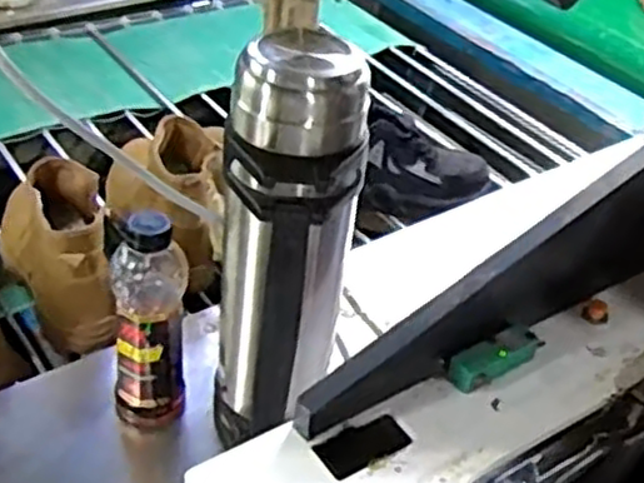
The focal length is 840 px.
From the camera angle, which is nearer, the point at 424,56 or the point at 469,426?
the point at 469,426

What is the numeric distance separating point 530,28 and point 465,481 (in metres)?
1.357

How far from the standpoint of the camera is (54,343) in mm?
883

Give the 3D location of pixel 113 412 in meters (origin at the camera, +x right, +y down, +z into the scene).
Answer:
(-0.204, 0.166, 0.813)

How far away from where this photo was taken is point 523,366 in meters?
0.731

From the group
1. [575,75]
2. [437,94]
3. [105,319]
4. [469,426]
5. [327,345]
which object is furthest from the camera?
[437,94]

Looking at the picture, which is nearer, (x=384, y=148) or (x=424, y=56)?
(x=384, y=148)

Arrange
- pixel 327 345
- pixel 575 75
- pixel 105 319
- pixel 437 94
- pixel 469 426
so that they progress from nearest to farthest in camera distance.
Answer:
pixel 469 426, pixel 327 345, pixel 105 319, pixel 575 75, pixel 437 94

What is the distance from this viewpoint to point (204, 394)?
837 millimetres

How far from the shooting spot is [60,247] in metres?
0.817

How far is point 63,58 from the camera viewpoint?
133.9cm

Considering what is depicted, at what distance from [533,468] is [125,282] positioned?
0.365 m

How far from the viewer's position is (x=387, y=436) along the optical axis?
66.0 cm

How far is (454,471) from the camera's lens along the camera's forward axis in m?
0.642

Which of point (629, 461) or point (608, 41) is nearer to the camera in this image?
point (629, 461)

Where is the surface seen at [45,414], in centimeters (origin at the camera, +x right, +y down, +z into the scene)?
(-26.3, 16.5, 79.2)

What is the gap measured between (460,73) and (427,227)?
59.7 cm

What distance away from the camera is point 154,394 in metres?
0.793

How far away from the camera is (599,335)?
2.532 feet

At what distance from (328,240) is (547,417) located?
23.1cm

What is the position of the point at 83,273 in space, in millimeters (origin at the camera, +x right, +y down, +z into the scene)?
(-238, 32, 830)

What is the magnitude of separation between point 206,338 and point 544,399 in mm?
360

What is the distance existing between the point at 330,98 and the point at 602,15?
1.219 meters
